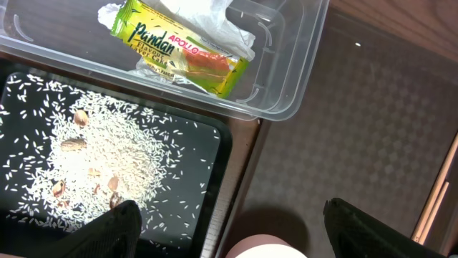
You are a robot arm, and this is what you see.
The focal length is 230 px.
Is the yellow-green wrapper left or right of the robot hand?
Answer:
left
What vertical offset, in the gripper frame, lies between the yellow-green wrapper and the gripper's approach axis, in meters? A rough figure will do.
Answer:
up 0.04
Looking at this frame, how far are the fingertips from the black tray seen at (207, 147), in meters? A rough figure will do.
Answer:
0.20
Distance the end effector must still advance to draw even with the yellow-green wrapper, in meters? A rough figure will do.
Answer:
0.19
